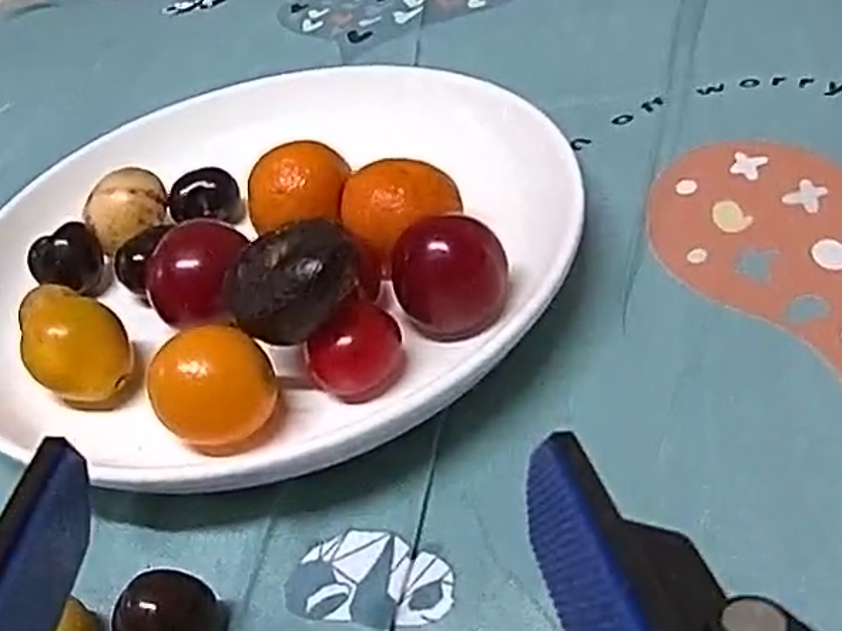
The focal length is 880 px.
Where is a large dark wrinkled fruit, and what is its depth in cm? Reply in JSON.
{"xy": [291, 279], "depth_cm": 26.2}
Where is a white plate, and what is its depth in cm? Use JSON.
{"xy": [512, 164], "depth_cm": 34.6}
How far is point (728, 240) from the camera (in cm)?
29.6
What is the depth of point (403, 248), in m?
0.286
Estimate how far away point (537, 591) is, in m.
0.208
